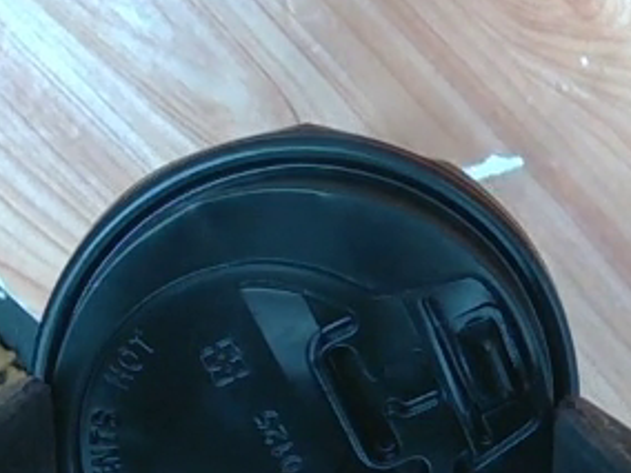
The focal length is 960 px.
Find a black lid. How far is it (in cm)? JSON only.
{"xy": [309, 360], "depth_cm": 14.1}
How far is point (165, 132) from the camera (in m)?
0.252
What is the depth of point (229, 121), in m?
0.252
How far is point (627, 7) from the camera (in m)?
0.246
